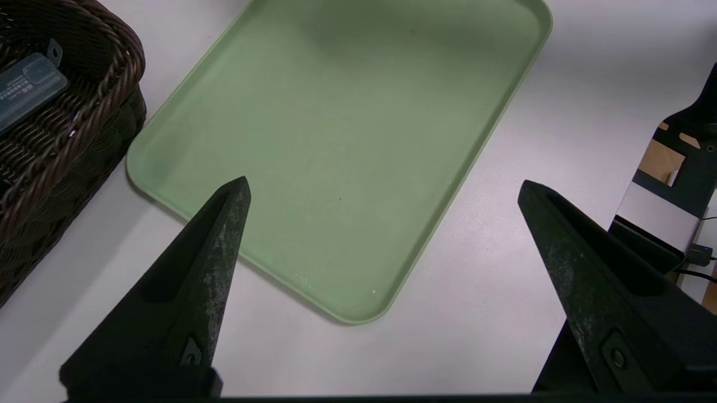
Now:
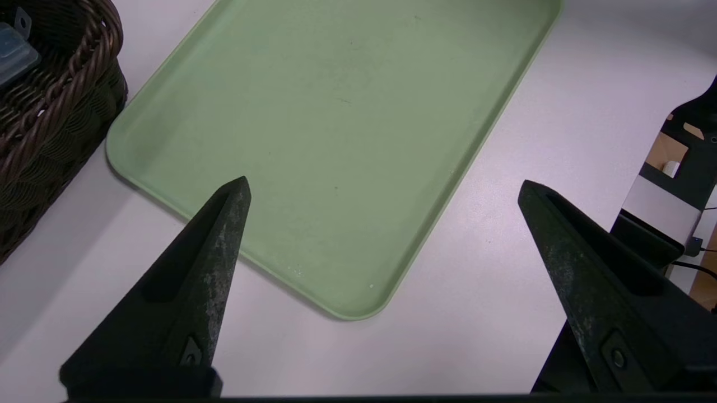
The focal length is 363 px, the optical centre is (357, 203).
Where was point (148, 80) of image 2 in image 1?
[166, 101]
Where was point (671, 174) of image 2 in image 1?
[670, 183]
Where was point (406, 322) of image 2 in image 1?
[407, 326]
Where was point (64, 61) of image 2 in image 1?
[90, 86]
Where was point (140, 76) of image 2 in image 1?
[157, 98]
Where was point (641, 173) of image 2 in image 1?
[635, 181]
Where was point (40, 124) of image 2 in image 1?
[72, 143]
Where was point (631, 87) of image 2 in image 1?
[622, 99]
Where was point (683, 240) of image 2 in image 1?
[683, 248]
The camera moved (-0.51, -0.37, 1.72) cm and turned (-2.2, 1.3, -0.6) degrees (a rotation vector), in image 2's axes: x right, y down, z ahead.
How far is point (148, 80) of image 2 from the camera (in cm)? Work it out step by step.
In image 1: (166, 101)
Lens distortion: small
Without the rotation = (166, 101) rotated by (2.2, -1.3, 0.6) degrees = (154, 82)
Parallax in x = 154 - 148 = 6 px, too small to triangulate
Estimated depth ~ 30.6 cm
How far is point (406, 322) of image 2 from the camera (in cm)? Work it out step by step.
In image 1: (407, 326)
Lens distortion: small
Without the rotation = (407, 326) rotated by (2.2, -1.3, 0.6) degrees = (397, 311)
Parallax in y = 311 - 322 = -11 px
Pixels from centre = 311 - 203 = 108 px
Depth = (focal length * move down - pixels from centre * move ahead) / parallax = (363 * (-0.37) - 108 * 1.72) / (-11) = (-134.31 - 185.76) / (-11) = -320.07 / (-11) = 29.1 cm
